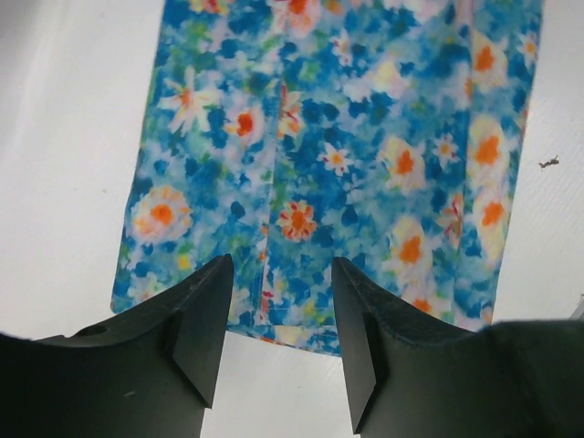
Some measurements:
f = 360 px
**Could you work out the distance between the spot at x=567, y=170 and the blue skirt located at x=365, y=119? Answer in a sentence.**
Measured in 3D, the distance from the spot at x=567, y=170 to the blue skirt located at x=365, y=119 is 13.3cm.

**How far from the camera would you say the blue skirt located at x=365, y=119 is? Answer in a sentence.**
By my estimate, the blue skirt located at x=365, y=119 is 22.3cm from the camera.

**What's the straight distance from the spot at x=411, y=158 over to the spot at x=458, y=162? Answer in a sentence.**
In the real scene, the spot at x=411, y=158 and the spot at x=458, y=162 are separated by 2.9cm, point to point.

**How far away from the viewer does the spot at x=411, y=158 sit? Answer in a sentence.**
The spot at x=411, y=158 has a depth from the camera of 22.2cm.

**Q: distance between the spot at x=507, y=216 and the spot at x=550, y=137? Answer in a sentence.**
distance from the spot at x=507, y=216 to the spot at x=550, y=137 is roughly 5.6cm

